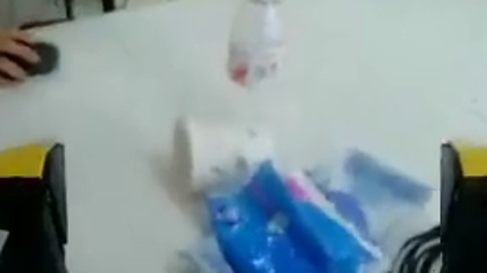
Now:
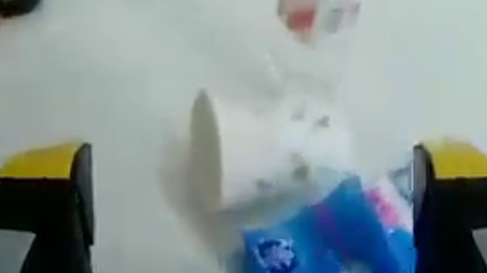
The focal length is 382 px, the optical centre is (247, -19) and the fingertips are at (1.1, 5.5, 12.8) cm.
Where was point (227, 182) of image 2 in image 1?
[196, 171]
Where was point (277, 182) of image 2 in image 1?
[227, 170]
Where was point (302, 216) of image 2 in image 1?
[244, 190]
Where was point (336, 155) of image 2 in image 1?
[264, 154]
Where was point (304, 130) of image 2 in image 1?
[245, 138]
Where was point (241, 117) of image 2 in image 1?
[204, 130]
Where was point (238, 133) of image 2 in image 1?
[203, 140]
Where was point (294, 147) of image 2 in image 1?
[237, 147]
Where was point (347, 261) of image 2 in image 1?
[272, 215]
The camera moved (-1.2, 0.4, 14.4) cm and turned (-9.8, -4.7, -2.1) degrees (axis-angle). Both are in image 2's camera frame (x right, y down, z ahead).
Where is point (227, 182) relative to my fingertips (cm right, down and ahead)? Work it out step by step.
Same point in image 1: (196, 171)
Lens distortion: significant, but it mostly cancels in the depth
Corrected for the turn = (196, 171) rotated by (9.8, 4.7, 2.1) degrees = (225, 93)
Shift in y = 93 - 182 = -89 px
Pixels from centre = 93 - (-19) = 112 px
Depth = (focal length * move down - pixels from centre * move ahead) / shift = (382 * 0.4 - 112 * 14.4) / (-89) = (152.8 - 1612.8) / (-89) = -1460 / (-89) = 16.4 cm
Right of the camera ≈ -0.9 cm
Down from the camera ≈ 9.6 cm
From the fingertips = (right, down, depth) - fingertips = (-0.9, 9.6, 16.4) - (1.1, 5.5, 12.8) = (-2.0, 4.1, 3.6) cm
Between the fingers? no
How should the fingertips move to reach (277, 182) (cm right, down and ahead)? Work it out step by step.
Same point in image 1: (227, 170)
Lens distortion: significant, but it mostly cancels in the depth
Corrected for the turn = (227, 170) rotated by (9.8, 4.7, 2.1) degrees = (253, 94)
Shift in y = 94 - 182 = -88 px
Pixels from centre = 94 - (-19) = 113 px
Depth = (focal length * move down - pixels from centre * move ahead) / shift = (382 * 0.4 - 113 * 14.4) / (-88) = (152.8 - 1627.2) / (-88) = -1474.4 / (-88) = 16.8 cm
Right of the camera ≈ 1.5 cm
Down from the camera ≈ 9.8 cm
From the fingertips = (right, down, depth) - fingertips = (1.5, 9.8, 16.8) - (1.1, 5.5, 12.8) = (0.4, 4.3, 4.0) cm
Between the fingers? no
